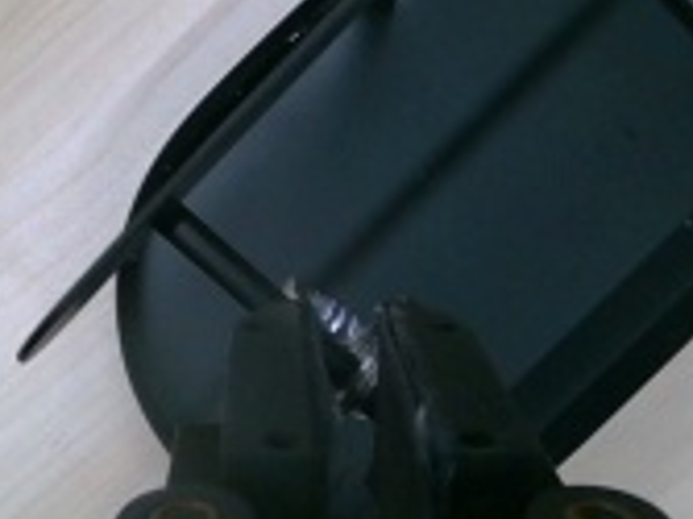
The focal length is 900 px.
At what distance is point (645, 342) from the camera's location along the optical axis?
1.008ft

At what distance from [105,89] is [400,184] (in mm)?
100

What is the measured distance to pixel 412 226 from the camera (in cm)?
29.9

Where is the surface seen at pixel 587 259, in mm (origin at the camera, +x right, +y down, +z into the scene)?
(78, 1, 307)

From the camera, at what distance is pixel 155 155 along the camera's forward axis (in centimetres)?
29.0

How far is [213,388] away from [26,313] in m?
0.065

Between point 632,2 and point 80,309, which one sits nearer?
point 80,309

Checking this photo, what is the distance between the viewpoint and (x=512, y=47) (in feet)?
0.995

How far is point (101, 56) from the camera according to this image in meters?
0.289

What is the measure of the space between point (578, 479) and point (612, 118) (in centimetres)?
12.0

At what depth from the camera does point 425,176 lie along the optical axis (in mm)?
299

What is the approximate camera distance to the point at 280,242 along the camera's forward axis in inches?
11.52

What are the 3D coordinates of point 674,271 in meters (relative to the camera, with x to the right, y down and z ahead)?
(0.107, 0.005, 0.309)

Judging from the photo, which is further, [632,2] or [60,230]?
[632,2]

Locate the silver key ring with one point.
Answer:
(342, 325)

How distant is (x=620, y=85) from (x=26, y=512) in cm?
24.0

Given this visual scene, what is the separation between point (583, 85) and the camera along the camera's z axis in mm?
306
